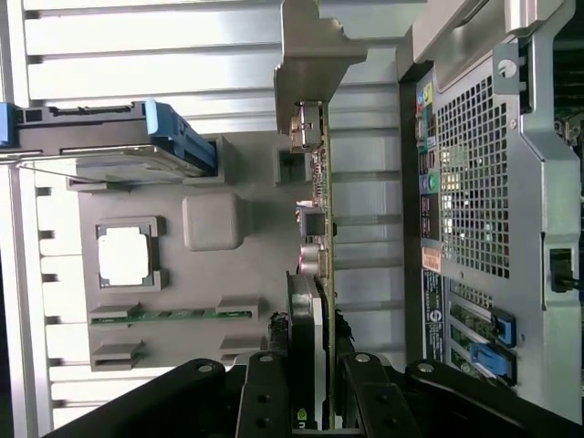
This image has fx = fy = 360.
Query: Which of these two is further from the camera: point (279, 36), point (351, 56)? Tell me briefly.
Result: The farther one is point (279, 36).
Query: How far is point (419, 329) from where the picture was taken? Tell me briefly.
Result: 315 millimetres.
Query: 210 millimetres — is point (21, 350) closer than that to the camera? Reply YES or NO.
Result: NO
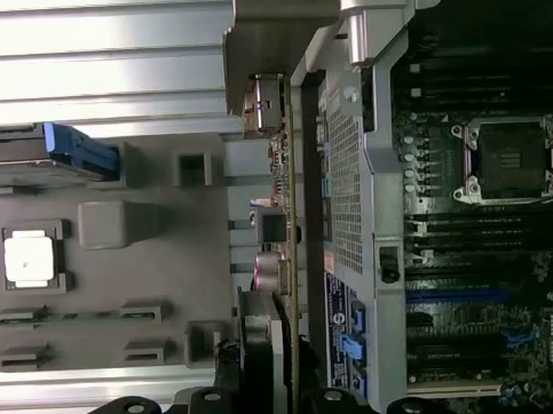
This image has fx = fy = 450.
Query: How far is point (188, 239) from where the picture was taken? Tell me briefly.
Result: 402 millimetres.
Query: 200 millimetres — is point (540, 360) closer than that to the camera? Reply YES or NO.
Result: NO
